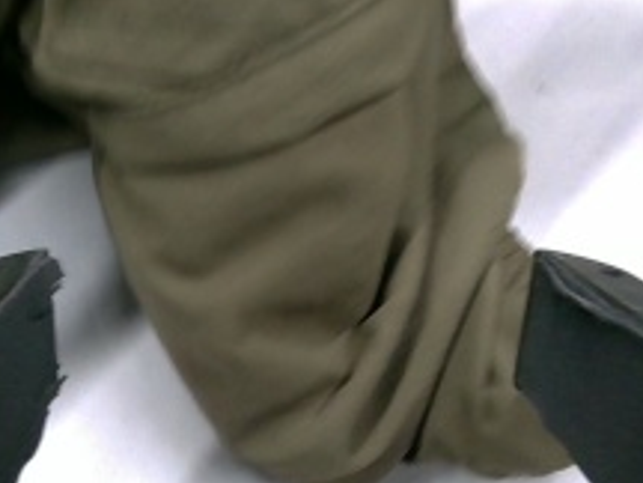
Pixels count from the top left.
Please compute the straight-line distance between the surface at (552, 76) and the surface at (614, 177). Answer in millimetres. 45 millimetres
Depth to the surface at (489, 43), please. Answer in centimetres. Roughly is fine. 24 centimetres
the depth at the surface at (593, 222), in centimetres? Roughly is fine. 19 centimetres
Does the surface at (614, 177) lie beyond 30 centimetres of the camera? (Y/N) N
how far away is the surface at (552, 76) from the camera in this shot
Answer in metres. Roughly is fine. 0.23 metres
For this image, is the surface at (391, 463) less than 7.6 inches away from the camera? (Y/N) Y
